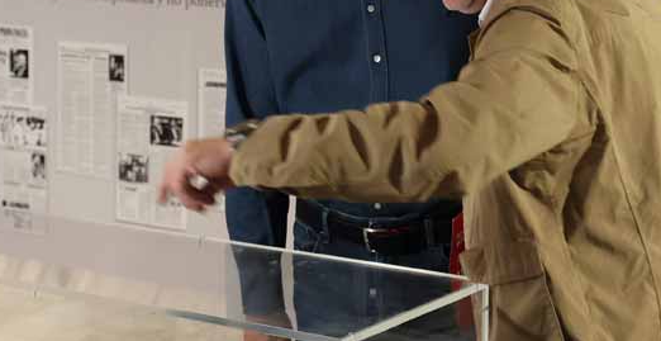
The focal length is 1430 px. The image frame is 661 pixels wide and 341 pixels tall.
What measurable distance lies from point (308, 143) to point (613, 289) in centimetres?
46

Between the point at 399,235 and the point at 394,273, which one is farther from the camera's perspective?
the point at 399,235

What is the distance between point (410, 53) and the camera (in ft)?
8.33

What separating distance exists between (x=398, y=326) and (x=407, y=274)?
0.24 meters

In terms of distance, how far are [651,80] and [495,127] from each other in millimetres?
269

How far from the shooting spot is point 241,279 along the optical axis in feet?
6.47

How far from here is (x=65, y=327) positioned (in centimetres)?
214

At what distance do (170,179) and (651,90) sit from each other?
570 millimetres

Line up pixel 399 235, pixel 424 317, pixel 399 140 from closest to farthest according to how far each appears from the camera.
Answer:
pixel 399 140, pixel 424 317, pixel 399 235

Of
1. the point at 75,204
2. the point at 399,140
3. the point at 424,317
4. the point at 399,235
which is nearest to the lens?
the point at 399,140

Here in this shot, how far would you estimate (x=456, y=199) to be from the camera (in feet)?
8.28

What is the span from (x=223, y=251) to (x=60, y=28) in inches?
149

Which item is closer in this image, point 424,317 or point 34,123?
point 424,317

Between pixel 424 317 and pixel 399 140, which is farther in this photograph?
pixel 424 317

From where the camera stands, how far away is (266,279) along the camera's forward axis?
6.50ft

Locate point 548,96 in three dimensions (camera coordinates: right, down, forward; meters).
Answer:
(0.24, -0.08, 1.56)

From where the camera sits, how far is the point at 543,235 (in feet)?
5.60

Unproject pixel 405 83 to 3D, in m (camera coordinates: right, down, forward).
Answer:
(0.13, -0.15, 2.53)

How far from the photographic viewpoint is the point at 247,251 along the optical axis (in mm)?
2221

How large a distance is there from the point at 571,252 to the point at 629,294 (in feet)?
0.29

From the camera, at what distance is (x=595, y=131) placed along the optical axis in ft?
5.44

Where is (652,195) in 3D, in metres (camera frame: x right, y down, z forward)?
(0.39, 0.03, 1.71)

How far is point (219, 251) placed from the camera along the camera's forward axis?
7.24ft
